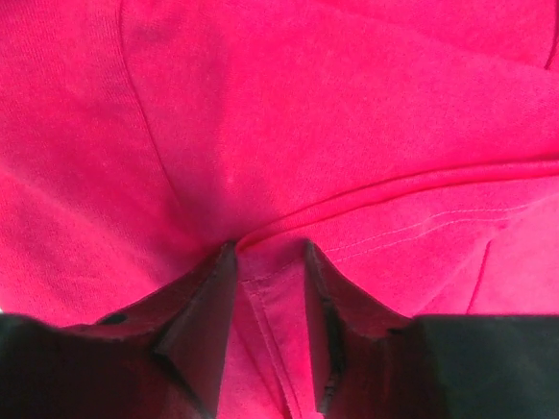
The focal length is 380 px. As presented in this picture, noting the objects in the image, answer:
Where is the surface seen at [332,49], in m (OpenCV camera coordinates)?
(0.017, -0.051, 0.119)

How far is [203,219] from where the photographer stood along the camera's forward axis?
0.444 ft

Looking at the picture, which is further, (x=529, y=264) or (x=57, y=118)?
(x=529, y=264)

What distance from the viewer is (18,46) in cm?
10.7

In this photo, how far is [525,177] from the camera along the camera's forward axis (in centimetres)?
14.3

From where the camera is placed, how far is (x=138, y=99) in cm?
11.8

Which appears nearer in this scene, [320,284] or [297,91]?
[320,284]

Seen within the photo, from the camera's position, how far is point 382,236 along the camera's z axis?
5.61 inches

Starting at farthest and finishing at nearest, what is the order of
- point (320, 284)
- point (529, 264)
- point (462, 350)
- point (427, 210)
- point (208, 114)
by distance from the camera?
point (529, 264) → point (427, 210) → point (208, 114) → point (320, 284) → point (462, 350)

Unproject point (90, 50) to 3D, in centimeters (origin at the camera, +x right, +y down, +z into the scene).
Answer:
(-5.6, -4.7, 11.0)

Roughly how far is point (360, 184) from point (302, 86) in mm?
41

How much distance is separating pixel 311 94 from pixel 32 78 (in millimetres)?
85

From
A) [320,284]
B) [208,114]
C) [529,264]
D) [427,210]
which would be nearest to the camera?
[320,284]

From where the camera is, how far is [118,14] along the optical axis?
0.106 metres

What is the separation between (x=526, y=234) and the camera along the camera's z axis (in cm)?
16.0

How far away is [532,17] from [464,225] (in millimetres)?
76

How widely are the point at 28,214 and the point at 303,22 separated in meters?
0.111

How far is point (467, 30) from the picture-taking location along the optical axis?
0.408ft

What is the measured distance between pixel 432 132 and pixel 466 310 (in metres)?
0.089

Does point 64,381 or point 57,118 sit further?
point 57,118

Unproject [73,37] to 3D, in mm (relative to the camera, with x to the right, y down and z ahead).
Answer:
(-60, -50, 108)

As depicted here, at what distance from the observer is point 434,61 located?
0.410ft

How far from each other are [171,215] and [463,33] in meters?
0.118
